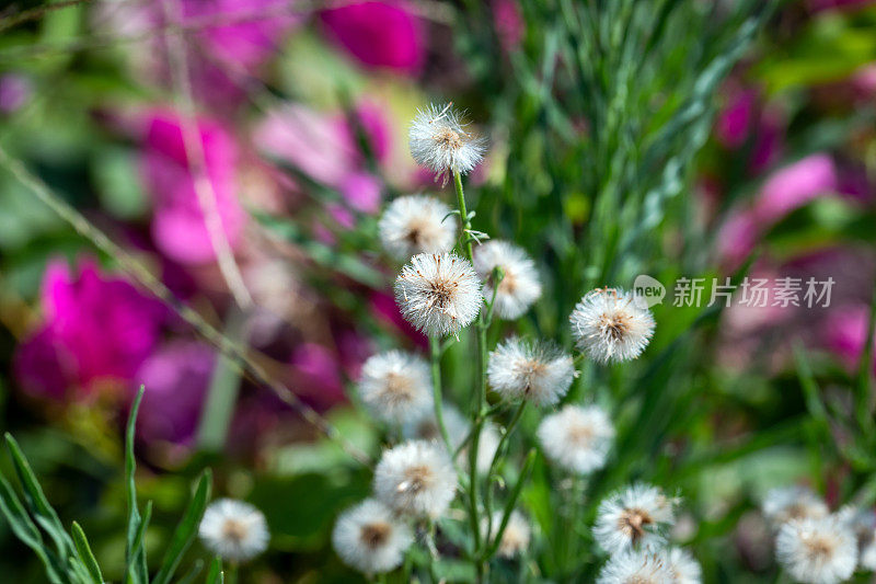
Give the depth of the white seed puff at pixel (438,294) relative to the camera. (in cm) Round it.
about 22 centimetres
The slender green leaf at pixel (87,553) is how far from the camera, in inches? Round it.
about 9 inches
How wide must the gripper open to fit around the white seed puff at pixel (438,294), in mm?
about 15 millimetres
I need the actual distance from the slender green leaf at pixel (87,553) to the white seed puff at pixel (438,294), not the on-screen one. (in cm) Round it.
about 8 centimetres
